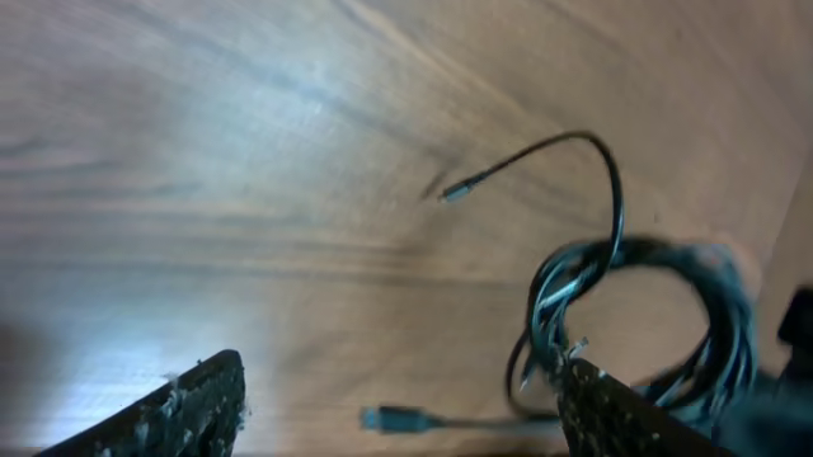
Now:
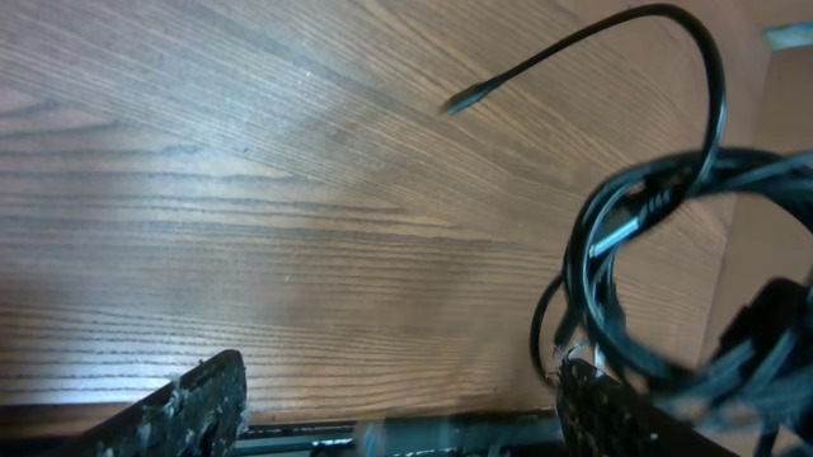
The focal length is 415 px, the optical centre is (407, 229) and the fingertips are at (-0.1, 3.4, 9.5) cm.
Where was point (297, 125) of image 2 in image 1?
[302, 162]
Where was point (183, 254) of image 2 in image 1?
[180, 295]
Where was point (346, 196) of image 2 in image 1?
[350, 237]
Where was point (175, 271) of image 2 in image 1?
[174, 312]
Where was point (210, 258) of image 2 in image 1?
[208, 300]
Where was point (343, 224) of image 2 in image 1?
[347, 266]
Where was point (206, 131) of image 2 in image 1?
[204, 170]
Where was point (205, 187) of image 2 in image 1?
[203, 228]
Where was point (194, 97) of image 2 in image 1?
[193, 135]
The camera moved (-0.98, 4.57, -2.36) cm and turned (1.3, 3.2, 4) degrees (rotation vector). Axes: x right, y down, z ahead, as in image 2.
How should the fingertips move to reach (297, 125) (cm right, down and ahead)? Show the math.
In image 1: (302, 162)
Lens distortion: small
With the camera's turn undone = (302, 162) rotated by (-1.3, -3.2, -4) degrees = (273, 179)
Shift in y = 179 - 125 = 54 px
Pixels from centre = 179 - 229 = -50 px
Depth = (focal length * move down - pixels from centre * move ahead) / shift = (415 * 4.57 - (-50) * (-2.36)) / 54 = (1896.55 - 118) / 54 = 1778.55 / 54 = 32.9 cm
Right of the camera = (x - centre x) * depth / focal length = (297 - 407) * 32.9 / 415 = -8.7 cm
Down from the camera = (y - centre y) * depth / focal length = (125 - 229) * 32.9 / 415 = -8.2 cm
From the fingertips = (right, down, depth) - fingertips = (-8.7, -8.2, 32.9) - (-0.1, 3.4, 9.5) = (-8.6, -11.6, 23.4) cm
Is that point where the fingertips would close? no
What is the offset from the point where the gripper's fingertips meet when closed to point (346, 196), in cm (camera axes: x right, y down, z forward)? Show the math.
In image 1: (350, 237)
Lens distortion: small
With the camera's turn undone = (350, 237) rotated by (-1.3, -3.2, -4) degrees = (327, 251)
Shift in y = 251 - 196 = 55 px
Pixels from centre = 251 - 229 = 22 px
Depth = (focal length * move down - pixels from centre * move ahead) / shift = (415 * 4.57 - 22 * (-2.36)) / 55 = (1896.55 - (-51.92)) / 55 = 1948.47 / 55 = 35.4 cm
Right of the camera = (x - centre x) * depth / focal length = (346 - 407) * 35.4 / 415 = -5.2 cm
Down from the camera = (y - centre y) * depth / focal length = (196 - 229) * 35.4 / 415 = -2.8 cm
From the fingertips = (right, down, depth) - fingertips = (-5.2, -2.8, 35.4) - (-0.1, 3.4, 9.5) = (-5.1, -6.2, 25.9) cm
Is that point where the fingertips would close? no
